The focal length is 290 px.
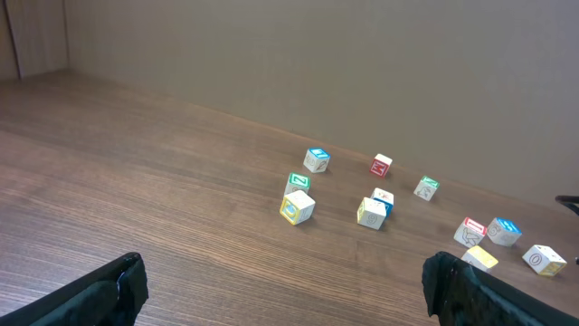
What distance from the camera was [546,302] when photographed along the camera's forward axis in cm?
37.5

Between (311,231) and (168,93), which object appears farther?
(168,93)

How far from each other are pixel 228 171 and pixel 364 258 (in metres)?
0.23

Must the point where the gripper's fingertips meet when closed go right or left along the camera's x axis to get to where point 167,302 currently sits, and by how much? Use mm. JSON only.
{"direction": "left", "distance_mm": 104}

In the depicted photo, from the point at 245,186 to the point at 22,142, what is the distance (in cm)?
29.4

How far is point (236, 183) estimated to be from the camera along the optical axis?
423 millimetres

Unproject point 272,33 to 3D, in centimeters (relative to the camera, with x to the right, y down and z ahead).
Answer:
(-3.3, -24.3, 54.8)

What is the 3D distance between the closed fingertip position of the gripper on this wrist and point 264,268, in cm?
22.6

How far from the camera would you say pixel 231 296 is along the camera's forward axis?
0.883 ft

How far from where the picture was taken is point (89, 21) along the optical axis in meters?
0.58

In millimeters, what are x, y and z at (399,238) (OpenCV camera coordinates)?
(153, 105, 410)

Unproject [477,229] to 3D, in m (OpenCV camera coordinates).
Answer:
(0.273, 0.096, 0.426)

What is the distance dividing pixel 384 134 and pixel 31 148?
580 millimetres

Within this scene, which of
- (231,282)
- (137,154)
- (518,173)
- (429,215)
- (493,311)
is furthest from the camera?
(518,173)

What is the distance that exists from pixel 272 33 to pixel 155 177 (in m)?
0.34

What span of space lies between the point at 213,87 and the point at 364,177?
0.36 m

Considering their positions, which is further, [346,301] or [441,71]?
[441,71]

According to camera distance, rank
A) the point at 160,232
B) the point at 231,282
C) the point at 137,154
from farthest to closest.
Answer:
the point at 137,154 → the point at 160,232 → the point at 231,282

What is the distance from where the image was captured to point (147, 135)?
472mm

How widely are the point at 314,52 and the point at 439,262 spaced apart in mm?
520

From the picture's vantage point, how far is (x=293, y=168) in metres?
0.50

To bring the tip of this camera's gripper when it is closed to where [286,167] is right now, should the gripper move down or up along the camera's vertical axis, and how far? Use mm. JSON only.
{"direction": "up", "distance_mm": 27}

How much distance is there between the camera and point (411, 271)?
360mm

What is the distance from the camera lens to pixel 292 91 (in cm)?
59.4

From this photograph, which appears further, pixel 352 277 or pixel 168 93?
pixel 168 93

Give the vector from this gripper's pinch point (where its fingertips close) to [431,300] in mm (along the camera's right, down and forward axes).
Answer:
(47, 11, 0)

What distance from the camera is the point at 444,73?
1.768 feet
